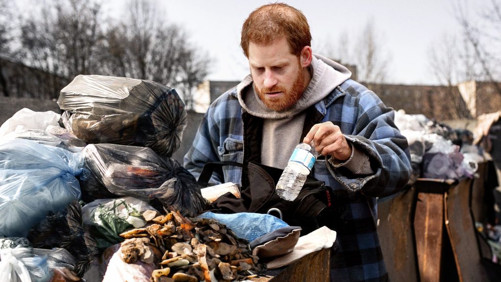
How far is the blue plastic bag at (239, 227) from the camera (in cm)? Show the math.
Endpoints: (197, 217), (279, 219)
Physical size ≈ 31.5 cm
Size in the image = √((279 − 197)² + (219 − 217)²) = 82 px
Focal length ≈ 400 px
Depth = focal length × physical size / size in the image = 400 × 31.5 / 82 = 153.7 cm
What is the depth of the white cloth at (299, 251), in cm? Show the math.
Endpoints: (265, 264), (336, 235)
Physical size ≈ 29.1 cm
Size in the image = √((336 − 265)² + (264 − 235)²) = 77 px
Depth = focal length × physical size / size in the image = 400 × 29.1 / 77 = 151.2 cm
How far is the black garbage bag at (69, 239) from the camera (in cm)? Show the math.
Endpoints: (44, 218), (98, 253)
Physical size ≈ 20.7 cm
Size in the image = √((98 − 44)² + (253 − 218)²) = 64 px
Depth = focal length × physical size / size in the image = 400 × 20.7 / 64 = 129.4 cm
